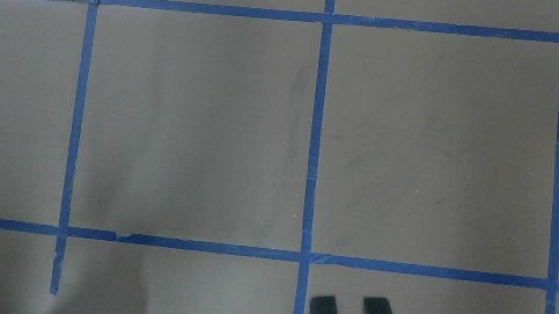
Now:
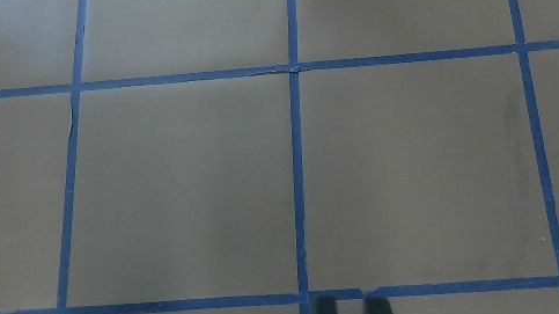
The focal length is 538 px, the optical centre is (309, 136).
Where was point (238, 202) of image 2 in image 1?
[16, 129]
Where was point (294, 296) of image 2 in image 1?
[54, 228]
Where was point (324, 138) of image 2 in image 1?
[110, 79]
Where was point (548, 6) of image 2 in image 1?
out of view
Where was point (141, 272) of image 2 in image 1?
out of view
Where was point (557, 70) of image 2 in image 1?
[356, 49]
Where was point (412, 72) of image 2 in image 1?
[212, 25]
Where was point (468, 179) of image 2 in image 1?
[240, 145]
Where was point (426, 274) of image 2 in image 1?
[178, 229]
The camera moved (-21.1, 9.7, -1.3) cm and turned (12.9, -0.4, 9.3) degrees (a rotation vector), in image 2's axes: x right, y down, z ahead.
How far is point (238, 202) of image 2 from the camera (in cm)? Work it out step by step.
In image 1: (16, 129)
Lens distortion: small
Corrected for the turn = (16, 129) rotated by (-12.9, 0.4, -9.3) degrees = (24, 300)
Shift in x = 24 - 238 = -214 px
Pixels from centre = 24 - 309 = -285 px
Depth = (focal length * move right - pixels from centre * move ahead) / shift = (538 * (-21.1) - (-285) * (-1.3)) / (-214) = (-11351.8 - 370.5) / (-214) = -11722.3 / (-214) = 54.8 cm
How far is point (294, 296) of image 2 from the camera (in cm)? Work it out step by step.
In image 1: (54, 228)
Lens distortion: small
Corrected for the turn = (54, 228) rotated by (-12.9, 0.4, -9.3) degrees = (69, 403)
Shift in x = 69 - 294 = -225 px
Pixels from centre = 69 - 309 = -240 px
Depth = (focal length * move right - pixels from centre * move ahead) / shift = (538 * (-21.1) - (-240) * (-1.3)) / (-225) = (-11351.8 - 312) / (-225) = -11663.8 / (-225) = 51.8 cm
